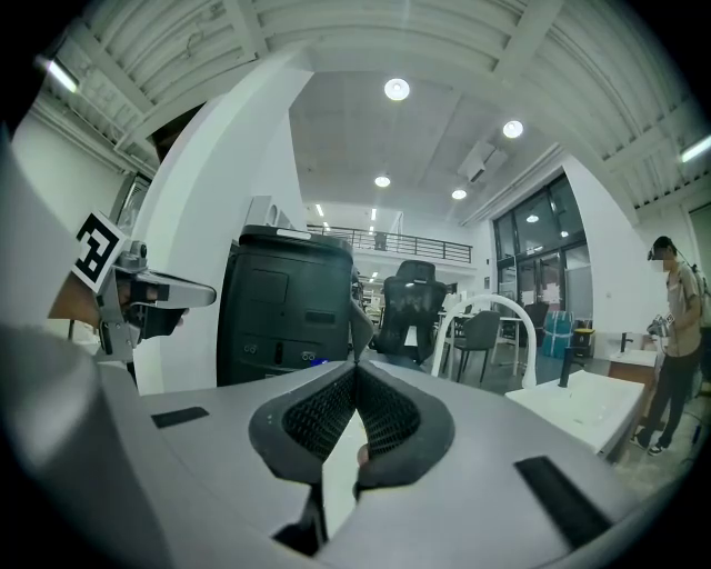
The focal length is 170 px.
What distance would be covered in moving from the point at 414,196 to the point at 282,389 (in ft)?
22.729

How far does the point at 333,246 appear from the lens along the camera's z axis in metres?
0.661

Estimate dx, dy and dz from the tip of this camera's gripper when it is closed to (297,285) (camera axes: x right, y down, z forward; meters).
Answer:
(-0.227, -0.035, 0.534)

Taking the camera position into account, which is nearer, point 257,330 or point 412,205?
point 257,330

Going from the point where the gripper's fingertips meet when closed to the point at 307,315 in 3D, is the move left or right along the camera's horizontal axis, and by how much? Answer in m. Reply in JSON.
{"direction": "left", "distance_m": 0.188}

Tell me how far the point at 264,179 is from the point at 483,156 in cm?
543.7

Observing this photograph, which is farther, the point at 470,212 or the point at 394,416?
the point at 470,212

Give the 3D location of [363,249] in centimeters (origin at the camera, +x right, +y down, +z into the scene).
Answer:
(27.0, -111.7, 594.8)

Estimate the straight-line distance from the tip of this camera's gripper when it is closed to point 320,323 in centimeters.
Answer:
58.0

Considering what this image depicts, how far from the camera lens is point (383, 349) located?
1.317 metres

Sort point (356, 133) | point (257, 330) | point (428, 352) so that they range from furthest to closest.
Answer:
point (356, 133) → point (428, 352) → point (257, 330)

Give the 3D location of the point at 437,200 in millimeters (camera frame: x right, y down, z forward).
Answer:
(3085, -3054, 5688)

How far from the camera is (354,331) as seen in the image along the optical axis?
2.753 ft

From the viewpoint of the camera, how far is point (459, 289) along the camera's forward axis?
6163mm

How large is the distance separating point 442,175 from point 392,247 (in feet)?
10.054

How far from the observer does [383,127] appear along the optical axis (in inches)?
138.22

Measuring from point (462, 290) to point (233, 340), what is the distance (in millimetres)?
7243

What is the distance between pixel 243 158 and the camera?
1.653 ft

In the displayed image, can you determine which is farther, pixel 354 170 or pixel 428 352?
pixel 354 170

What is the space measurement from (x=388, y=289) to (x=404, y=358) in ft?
1.744

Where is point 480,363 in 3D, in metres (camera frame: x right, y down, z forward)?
(1.870, 1.259, 2.032)

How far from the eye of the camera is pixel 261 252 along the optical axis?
616 mm

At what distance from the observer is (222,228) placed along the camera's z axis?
19.60 inches

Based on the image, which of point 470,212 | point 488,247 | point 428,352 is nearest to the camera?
point 428,352

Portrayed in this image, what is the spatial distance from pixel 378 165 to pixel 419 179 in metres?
1.489

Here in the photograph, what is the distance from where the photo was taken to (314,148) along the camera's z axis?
446.1 centimetres

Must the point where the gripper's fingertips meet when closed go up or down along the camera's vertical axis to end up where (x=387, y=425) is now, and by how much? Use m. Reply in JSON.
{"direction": "down", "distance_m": 0.022}
